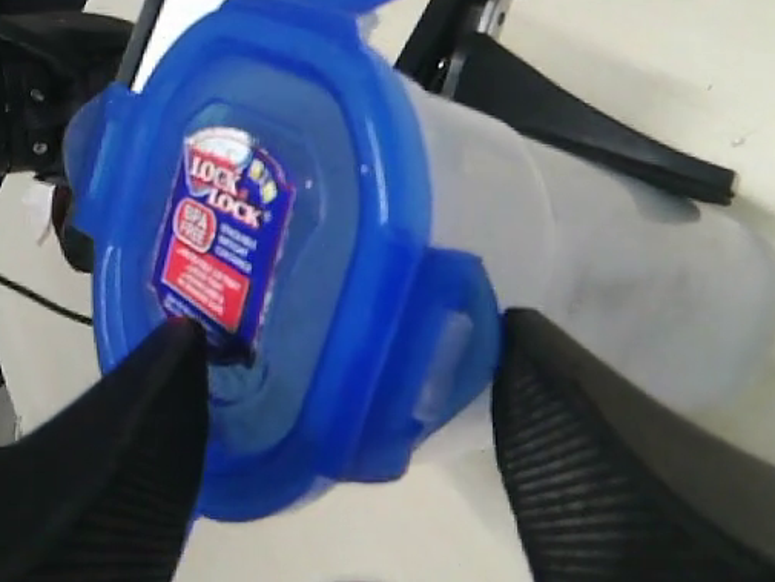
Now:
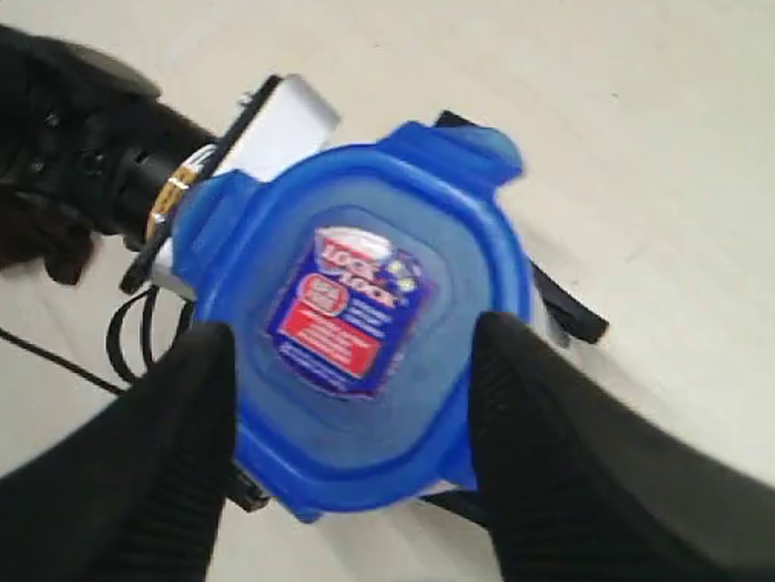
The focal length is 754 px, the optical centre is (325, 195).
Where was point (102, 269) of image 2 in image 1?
hidden
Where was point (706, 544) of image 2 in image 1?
on the gripper
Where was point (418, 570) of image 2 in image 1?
hidden
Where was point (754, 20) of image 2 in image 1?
out of view
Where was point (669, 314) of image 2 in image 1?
out of view
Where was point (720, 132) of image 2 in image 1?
out of view
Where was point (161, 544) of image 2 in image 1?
on the gripper
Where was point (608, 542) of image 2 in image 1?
on the gripper
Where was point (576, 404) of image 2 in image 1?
on the gripper
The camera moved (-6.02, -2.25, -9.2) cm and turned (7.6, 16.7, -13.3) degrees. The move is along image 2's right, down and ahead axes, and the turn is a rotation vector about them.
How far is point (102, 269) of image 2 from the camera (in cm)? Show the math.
In image 1: hidden, so can't triangulate
Depth ≈ 47.2 cm
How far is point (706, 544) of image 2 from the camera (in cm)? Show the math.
In image 1: it moves with the camera, so can't triangulate
Depth ≈ 5.7 cm
